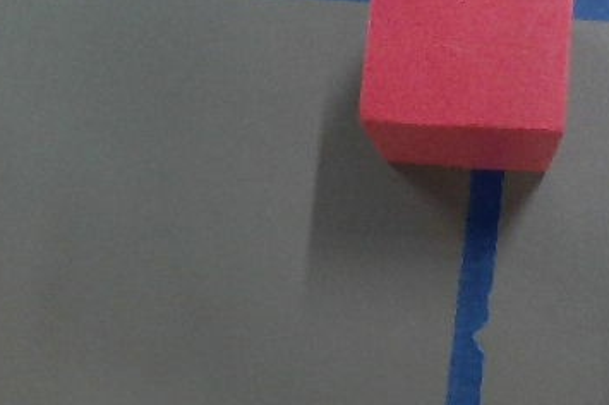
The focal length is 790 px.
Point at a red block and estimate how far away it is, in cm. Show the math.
Position in the image: (470, 7)
Endpoints: (367, 43), (568, 55)
Size in pixels = sqrt((568 - 367)^2 + (55 - 43)^2) = 201 px
Actual size: about 4.9 cm
Distance from the camera = focal length * actual size / size in pixels = 790 * 4.9 / 201 = 19.3 cm
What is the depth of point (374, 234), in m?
0.238
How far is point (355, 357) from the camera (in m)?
0.234
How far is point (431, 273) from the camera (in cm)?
23.5
